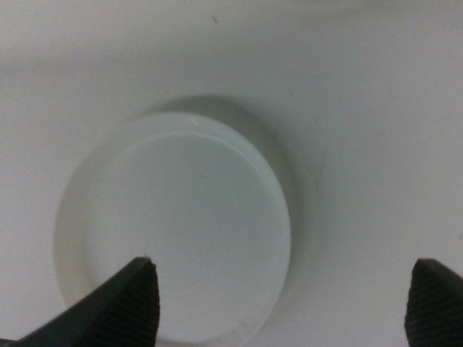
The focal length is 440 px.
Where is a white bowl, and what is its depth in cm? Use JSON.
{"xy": [176, 225], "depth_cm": 32.6}
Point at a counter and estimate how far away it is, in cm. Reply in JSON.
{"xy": [415, 123], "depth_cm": 29.3}
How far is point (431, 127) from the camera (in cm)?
29.0
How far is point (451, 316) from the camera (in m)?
0.094
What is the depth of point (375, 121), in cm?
29.9
